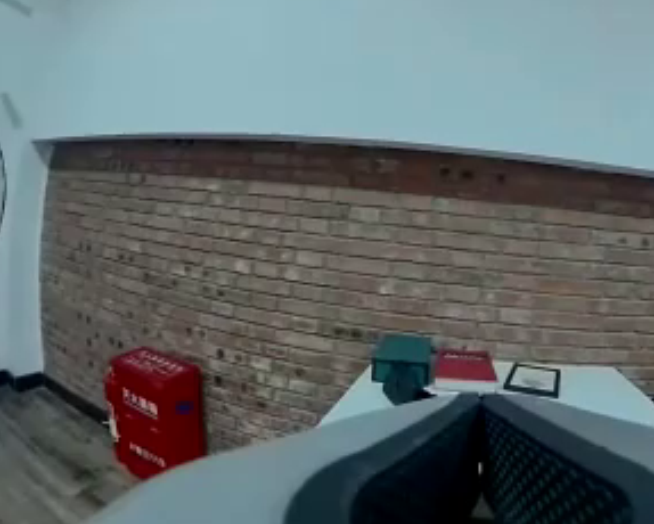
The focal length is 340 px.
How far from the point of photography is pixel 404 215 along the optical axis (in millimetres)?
1142

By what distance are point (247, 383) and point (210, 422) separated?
302 mm

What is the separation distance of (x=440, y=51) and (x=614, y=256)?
90.3 centimetres

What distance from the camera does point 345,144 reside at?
1.22 m

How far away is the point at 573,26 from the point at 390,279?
1056mm

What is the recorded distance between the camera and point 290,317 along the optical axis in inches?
52.15

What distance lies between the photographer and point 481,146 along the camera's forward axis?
90.1 cm

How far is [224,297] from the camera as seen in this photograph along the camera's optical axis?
144.3 cm

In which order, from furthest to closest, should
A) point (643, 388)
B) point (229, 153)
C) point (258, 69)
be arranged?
point (229, 153), point (258, 69), point (643, 388)

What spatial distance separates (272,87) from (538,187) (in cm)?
98.7

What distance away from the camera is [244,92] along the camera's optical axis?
1.23 metres

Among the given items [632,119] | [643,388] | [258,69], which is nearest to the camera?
[632,119]

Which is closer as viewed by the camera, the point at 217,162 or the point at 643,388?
the point at 643,388

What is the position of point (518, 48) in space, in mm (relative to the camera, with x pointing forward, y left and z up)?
(829, -541, 674)

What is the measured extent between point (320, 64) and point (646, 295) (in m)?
1.38

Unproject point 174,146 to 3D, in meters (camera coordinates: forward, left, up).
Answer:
(1.554, 0.697, 0.485)

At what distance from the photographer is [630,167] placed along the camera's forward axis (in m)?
0.71

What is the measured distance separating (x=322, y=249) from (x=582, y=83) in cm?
104.0

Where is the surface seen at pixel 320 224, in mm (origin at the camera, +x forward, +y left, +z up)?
(1267, 27, 133)

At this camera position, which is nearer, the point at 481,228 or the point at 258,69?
the point at 481,228

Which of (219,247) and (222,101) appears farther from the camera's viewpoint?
(219,247)

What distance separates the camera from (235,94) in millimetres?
1242

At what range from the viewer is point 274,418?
1.38 m
